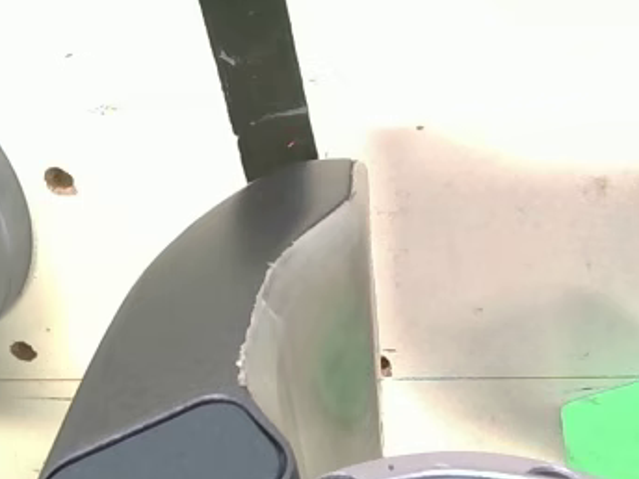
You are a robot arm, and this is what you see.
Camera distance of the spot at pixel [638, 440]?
About 7 inches.
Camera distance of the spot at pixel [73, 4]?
About 7 inches.
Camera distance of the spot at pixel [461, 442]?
About 9 inches.
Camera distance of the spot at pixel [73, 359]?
About 9 inches.
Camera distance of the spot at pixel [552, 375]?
About 8 inches.
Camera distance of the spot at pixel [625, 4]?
About 6 inches.
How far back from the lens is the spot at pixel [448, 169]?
About 7 inches.
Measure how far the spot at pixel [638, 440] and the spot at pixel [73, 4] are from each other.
About 7 inches.
